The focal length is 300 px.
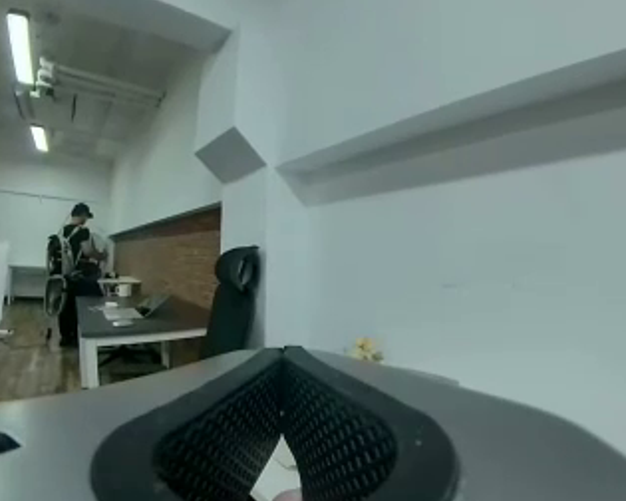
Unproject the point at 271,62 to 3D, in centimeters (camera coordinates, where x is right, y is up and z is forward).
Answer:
(-16.7, 79.3, 111.1)

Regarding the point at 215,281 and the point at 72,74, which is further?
the point at 72,74

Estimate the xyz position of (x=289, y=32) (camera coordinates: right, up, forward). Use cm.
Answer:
(-8.5, 90.1, 104.9)

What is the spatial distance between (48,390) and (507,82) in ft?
10.431

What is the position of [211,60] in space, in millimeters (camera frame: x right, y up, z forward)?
(-488, 920, 1230)

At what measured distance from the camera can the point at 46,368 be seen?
2154 millimetres

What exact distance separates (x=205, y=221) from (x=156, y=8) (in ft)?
4.445

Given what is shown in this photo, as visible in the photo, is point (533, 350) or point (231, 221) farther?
point (231, 221)

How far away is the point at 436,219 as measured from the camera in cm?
82.7

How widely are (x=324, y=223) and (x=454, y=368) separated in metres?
0.652

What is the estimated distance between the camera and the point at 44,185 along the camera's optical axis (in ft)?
13.785

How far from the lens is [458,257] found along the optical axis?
0.785 m

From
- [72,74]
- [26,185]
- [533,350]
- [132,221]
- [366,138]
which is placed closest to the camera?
[533,350]

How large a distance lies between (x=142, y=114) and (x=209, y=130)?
3.131 m

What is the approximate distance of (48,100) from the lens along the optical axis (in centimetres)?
250.7

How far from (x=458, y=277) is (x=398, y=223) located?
24.0cm

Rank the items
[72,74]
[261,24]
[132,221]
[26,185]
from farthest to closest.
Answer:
[26,185] → [132,221] → [72,74] → [261,24]

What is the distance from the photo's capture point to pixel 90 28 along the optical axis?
1851 millimetres

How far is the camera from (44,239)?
168.39 inches

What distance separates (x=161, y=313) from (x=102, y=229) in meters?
4.546

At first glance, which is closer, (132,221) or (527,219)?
(527,219)

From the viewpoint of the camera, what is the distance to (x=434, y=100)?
2.122 ft

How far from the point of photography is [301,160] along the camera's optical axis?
103.5cm
